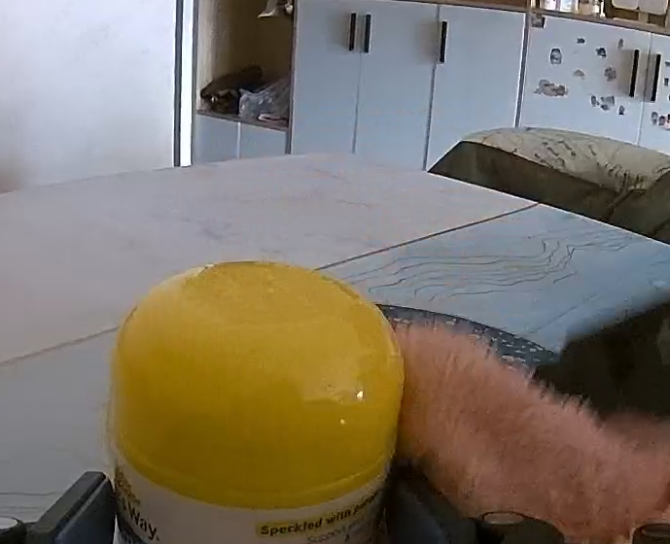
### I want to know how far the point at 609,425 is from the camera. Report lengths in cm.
Around 13.8 centimetres

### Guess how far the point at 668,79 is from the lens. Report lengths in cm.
Around 190.9 centimetres

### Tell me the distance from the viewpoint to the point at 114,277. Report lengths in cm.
Around 43.6 centimetres

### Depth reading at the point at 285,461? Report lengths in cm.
Around 10.5 centimetres

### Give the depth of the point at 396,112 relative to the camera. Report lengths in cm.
Around 253.5 centimetres

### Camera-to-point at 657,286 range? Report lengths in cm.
Around 51.2 centimetres

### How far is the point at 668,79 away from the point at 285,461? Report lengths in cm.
Around 213.9 centimetres

